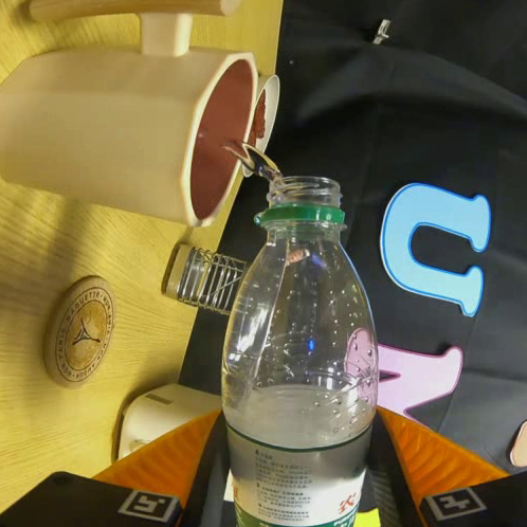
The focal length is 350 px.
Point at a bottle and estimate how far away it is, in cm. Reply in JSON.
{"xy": [300, 351], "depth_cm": 10.6}
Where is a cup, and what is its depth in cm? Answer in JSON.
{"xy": [116, 121], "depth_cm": 9.1}
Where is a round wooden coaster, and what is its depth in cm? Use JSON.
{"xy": [78, 332], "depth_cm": 21.2}
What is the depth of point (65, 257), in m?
0.189
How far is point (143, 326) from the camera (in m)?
0.355
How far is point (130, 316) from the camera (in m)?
0.317
